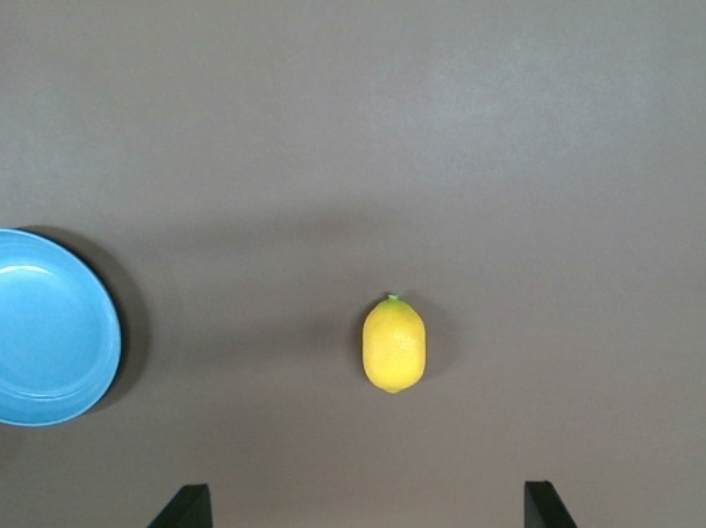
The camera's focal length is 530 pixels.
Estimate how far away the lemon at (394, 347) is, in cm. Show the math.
Physical span ≈ 9.1 cm
Endpoints: (394, 295), (394, 392)
Span in the image = 392 − 295 = 97 px
Depth = focal length × physical span / span in the image = 530 × 9.1 / 97 = 49.7 cm
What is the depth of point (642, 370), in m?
0.54
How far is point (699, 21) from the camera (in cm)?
46.1
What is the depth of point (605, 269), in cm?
51.7
